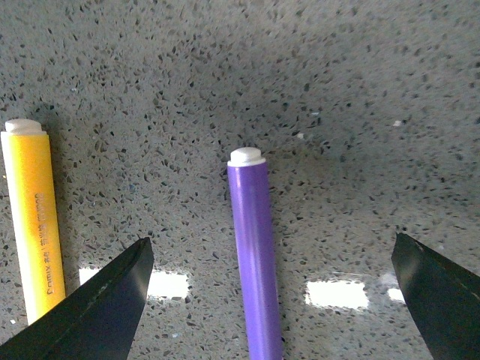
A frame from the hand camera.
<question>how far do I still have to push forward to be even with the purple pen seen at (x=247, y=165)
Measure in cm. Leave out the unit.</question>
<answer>2.5</answer>
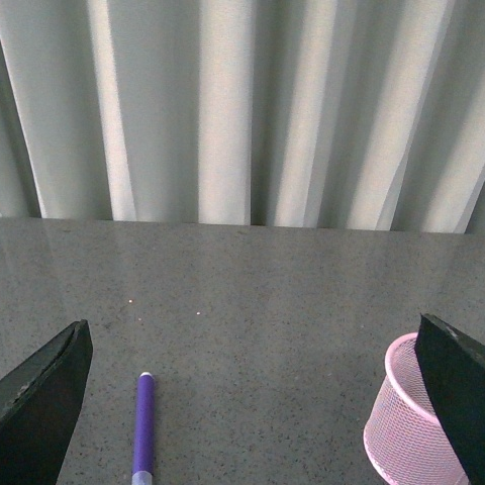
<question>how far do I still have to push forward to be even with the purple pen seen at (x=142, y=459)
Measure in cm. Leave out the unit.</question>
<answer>11.7</answer>
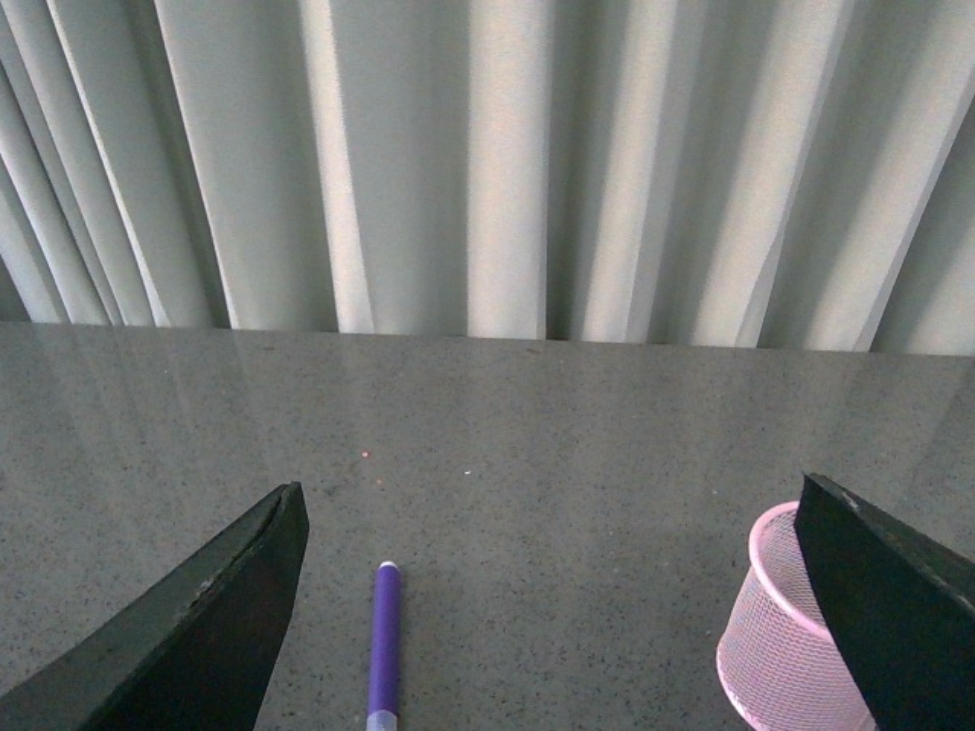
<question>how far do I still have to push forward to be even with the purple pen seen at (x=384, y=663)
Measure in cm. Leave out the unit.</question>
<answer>13.3</answer>
